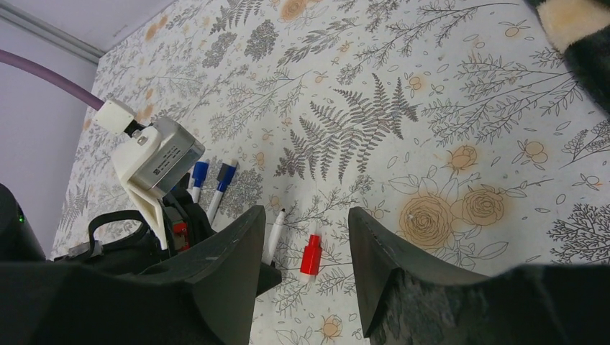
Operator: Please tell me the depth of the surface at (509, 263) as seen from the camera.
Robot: 20.3 cm or so.
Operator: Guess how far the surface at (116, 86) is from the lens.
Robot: Approximately 65.2 cm.
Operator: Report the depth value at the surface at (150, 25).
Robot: About 63.9 cm from the camera.
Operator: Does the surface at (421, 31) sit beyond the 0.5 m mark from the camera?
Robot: no
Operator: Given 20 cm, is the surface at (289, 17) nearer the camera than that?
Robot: no
